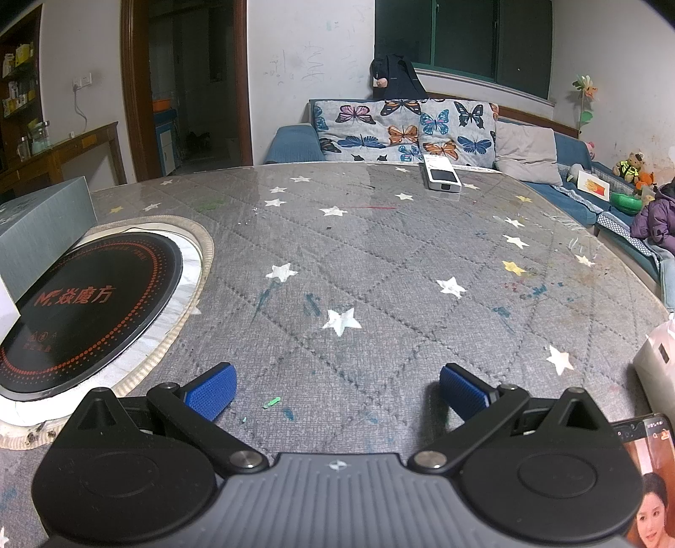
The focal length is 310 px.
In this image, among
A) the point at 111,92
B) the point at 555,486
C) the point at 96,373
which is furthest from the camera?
the point at 111,92

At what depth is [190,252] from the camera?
26.4 cm

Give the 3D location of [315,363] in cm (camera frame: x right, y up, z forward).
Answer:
(-1.2, -3.9, 16.5)

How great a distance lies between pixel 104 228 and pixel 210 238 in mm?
190

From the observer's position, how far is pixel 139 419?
78mm

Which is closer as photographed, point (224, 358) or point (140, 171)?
point (224, 358)

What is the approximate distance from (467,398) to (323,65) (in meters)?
2.02

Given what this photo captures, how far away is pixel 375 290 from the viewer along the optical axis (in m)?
0.22

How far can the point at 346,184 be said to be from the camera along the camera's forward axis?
39.7 cm

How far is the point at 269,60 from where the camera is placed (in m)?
1.48

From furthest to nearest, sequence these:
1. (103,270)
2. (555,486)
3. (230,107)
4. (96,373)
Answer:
(230,107)
(103,270)
(96,373)
(555,486)

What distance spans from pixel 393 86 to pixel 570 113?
2072mm

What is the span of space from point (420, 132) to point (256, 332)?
69.55 inches

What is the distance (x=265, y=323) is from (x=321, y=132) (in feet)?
5.32

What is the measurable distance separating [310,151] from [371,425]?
117.7cm

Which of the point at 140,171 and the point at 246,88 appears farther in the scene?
the point at 140,171

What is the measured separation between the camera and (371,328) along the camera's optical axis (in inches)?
7.36

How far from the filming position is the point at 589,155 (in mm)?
1866

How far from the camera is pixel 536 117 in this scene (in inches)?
78.96

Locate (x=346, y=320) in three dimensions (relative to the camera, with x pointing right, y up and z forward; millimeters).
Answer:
(6, -18, 192)

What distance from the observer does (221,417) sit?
13.6cm

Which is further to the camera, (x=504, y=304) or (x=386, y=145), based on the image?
(x=386, y=145)

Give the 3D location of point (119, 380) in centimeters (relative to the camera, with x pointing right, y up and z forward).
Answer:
(-13.1, -5.4, 15.0)
